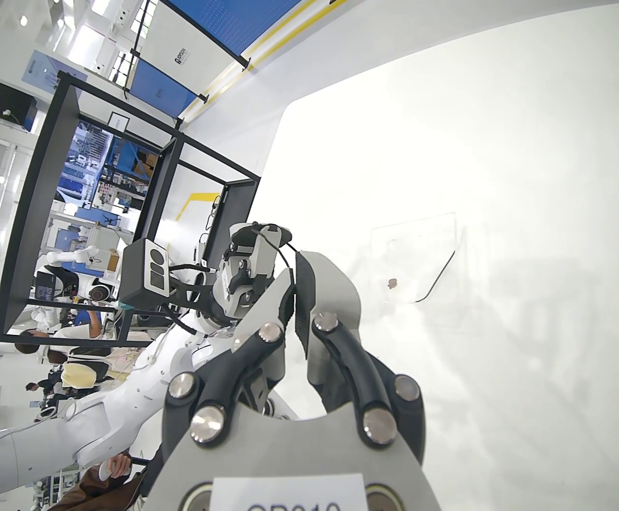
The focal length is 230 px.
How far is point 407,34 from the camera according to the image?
121.3 cm

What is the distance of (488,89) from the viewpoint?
0.878ft

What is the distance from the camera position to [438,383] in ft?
0.776

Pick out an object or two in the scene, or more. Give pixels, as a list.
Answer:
- clear flat plastic sheet (413, 237)

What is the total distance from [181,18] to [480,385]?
12.124 ft

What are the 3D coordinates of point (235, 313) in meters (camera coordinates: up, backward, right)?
(-0.074, -0.258, -0.075)

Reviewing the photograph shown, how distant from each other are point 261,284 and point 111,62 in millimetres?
5263

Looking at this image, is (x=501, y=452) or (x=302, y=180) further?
(x=302, y=180)

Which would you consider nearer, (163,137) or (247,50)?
(247,50)

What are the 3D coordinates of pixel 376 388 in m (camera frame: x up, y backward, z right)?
(-0.040, -0.064, 0.021)

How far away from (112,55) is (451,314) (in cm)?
540.4

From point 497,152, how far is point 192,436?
34.5cm

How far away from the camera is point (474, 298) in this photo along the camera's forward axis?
233mm

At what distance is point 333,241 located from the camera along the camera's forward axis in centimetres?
38.7

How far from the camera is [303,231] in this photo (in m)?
0.443

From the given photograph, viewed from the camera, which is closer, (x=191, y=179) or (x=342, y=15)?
(x=342, y=15)

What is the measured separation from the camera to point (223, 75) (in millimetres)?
3019

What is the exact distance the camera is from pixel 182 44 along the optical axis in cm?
266.1
